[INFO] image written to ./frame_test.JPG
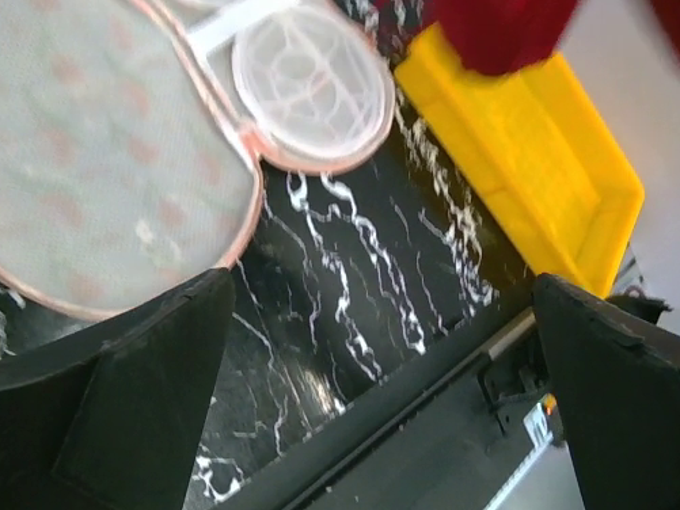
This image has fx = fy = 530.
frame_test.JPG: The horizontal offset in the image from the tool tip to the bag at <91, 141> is 20.8 centimetres to the left.
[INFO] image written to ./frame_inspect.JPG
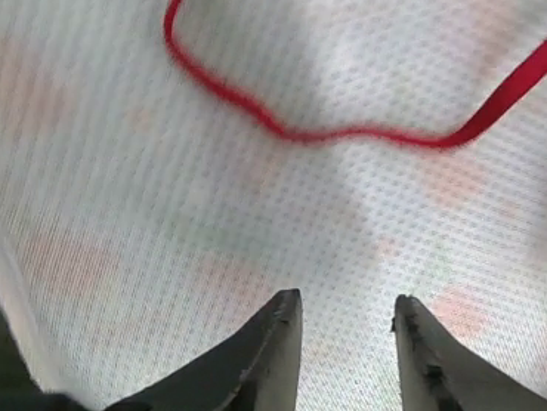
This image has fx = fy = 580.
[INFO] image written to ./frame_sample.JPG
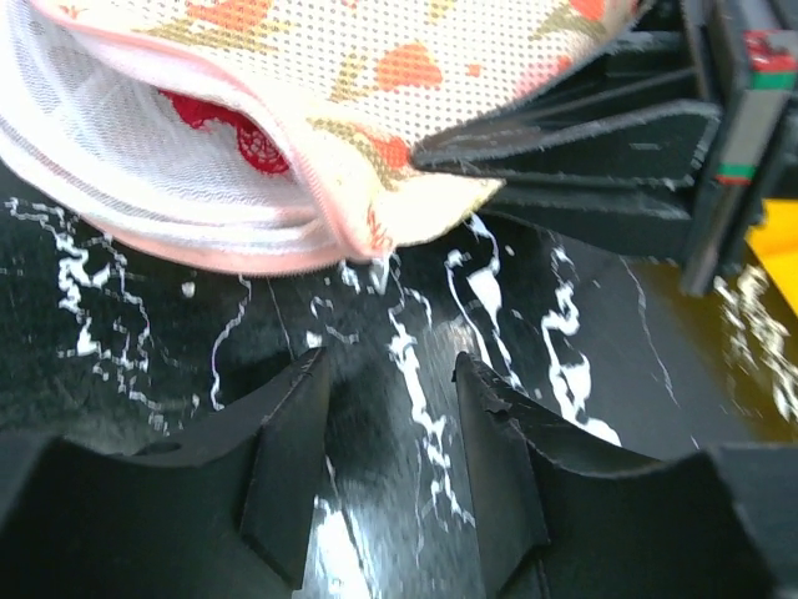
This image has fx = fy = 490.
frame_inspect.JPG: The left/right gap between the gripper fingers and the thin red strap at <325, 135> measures 0.6 centimetres to the left.
